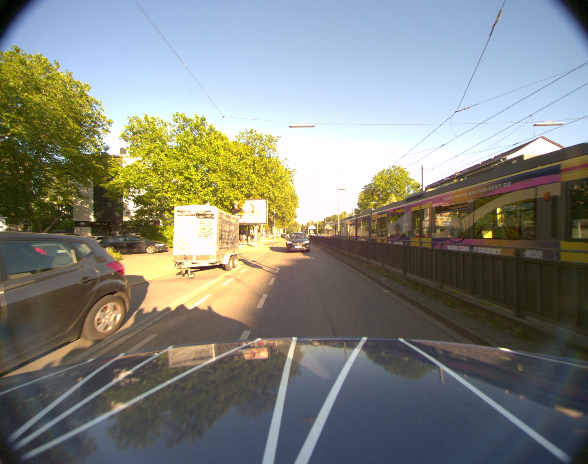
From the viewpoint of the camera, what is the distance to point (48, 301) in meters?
2.41

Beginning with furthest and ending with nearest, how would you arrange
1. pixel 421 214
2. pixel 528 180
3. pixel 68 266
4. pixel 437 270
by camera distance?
pixel 421 214, pixel 528 180, pixel 437 270, pixel 68 266

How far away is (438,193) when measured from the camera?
841 centimetres

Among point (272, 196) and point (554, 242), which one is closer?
point (554, 242)

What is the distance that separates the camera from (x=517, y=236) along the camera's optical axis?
5.57m

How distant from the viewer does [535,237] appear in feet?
15.7

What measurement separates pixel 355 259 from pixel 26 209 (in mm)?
37622

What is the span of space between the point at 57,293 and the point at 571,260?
876cm

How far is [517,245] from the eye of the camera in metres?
5.14

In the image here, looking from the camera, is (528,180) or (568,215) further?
(528,180)

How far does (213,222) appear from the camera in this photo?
748cm

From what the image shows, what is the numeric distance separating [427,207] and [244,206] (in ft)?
54.7

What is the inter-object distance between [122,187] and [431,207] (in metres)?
23.5

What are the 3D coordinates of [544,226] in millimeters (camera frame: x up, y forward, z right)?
(181, 4657, 5624)

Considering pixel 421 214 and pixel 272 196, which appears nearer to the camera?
pixel 421 214

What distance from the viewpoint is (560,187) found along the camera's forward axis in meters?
4.38

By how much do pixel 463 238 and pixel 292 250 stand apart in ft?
35.0

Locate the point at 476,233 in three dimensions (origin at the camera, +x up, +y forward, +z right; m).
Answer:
(0.03, 7.26, 6.39)

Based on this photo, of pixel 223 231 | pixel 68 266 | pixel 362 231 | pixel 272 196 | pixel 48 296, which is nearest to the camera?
pixel 48 296

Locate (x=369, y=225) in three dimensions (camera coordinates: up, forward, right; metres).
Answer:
(0.67, 15.83, 5.67)

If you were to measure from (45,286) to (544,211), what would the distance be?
9302 mm

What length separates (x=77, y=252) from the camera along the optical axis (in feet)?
9.62

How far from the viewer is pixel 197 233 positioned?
750 centimetres
